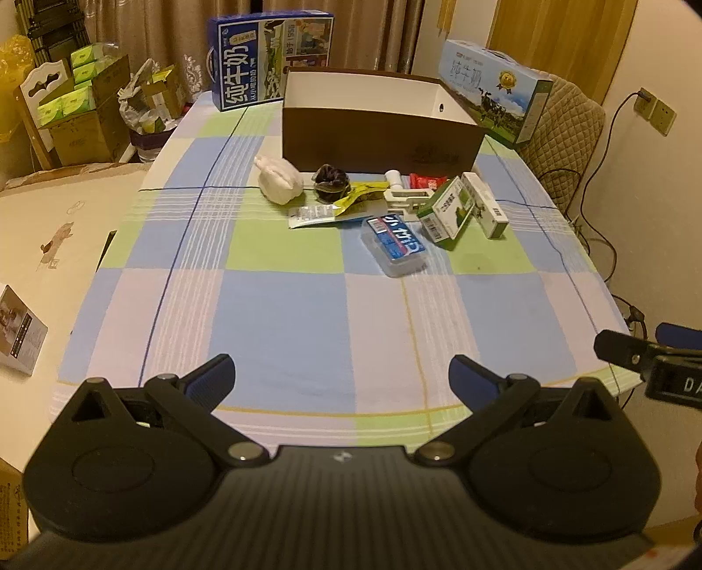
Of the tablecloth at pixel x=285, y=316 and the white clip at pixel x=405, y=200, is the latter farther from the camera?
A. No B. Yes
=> B
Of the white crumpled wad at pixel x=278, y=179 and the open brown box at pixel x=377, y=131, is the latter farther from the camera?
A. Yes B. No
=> A
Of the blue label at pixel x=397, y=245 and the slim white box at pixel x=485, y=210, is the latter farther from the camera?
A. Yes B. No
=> A
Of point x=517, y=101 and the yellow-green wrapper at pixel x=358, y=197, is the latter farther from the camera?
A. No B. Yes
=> A
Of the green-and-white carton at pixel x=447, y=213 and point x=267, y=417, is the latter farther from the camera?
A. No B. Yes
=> A
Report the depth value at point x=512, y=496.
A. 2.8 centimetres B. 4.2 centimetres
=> B
